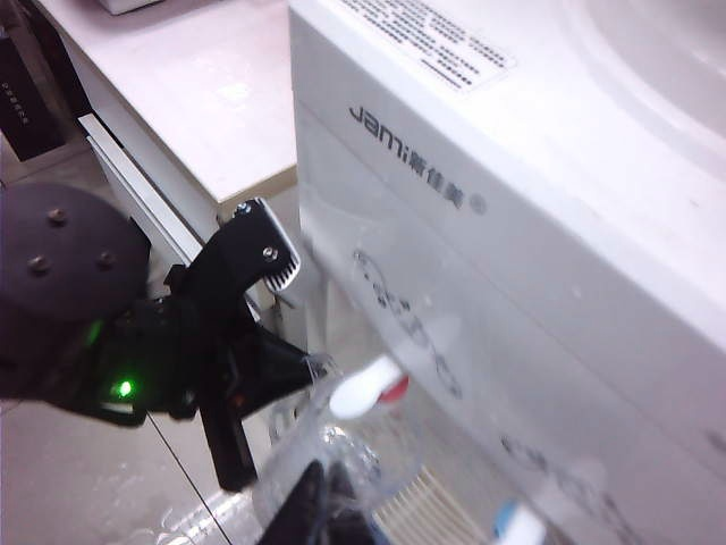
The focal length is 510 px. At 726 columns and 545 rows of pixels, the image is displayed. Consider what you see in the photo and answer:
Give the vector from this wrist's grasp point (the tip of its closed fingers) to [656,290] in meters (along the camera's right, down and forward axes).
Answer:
(0.083, -0.032, 0.037)

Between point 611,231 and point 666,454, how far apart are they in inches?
2.86

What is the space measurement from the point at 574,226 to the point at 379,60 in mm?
86

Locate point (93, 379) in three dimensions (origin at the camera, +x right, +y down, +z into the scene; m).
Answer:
(-0.135, 0.053, 0.253)

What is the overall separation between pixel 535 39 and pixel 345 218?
11.0 cm

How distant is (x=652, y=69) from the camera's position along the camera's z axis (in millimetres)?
166

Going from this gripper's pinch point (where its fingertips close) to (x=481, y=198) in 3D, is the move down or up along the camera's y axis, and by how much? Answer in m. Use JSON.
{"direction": "up", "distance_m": 0.060}

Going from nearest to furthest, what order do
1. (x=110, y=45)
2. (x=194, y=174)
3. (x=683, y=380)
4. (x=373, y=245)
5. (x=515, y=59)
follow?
(x=683, y=380)
(x=515, y=59)
(x=373, y=245)
(x=194, y=174)
(x=110, y=45)

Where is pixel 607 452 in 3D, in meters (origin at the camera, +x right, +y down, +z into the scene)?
(0.082, 0.062, 0.178)

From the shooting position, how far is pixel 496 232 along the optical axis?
0.166 metres

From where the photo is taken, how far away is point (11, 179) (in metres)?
1.389

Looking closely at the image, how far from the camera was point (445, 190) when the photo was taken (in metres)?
0.175

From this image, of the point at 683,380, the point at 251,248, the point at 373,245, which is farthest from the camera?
the point at 251,248

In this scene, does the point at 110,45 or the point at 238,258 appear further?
the point at 110,45

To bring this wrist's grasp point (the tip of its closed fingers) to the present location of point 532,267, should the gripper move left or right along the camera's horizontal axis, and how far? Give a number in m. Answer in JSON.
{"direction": "right", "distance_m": 0.060}

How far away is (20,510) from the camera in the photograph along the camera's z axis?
918mm

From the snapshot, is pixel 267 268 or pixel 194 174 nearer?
pixel 267 268

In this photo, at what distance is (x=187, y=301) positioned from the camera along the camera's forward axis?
29.0cm

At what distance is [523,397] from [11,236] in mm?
191

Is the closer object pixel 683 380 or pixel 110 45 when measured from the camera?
pixel 683 380

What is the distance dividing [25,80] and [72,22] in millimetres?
995

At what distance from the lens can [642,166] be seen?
0.152 metres

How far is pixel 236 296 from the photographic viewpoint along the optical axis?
269 millimetres

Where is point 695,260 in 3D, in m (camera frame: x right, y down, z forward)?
(0.085, -0.003, 0.135)

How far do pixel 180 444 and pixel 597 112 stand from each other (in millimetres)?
1025

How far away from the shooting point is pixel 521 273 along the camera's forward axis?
166mm

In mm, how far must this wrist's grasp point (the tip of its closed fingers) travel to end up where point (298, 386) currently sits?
245
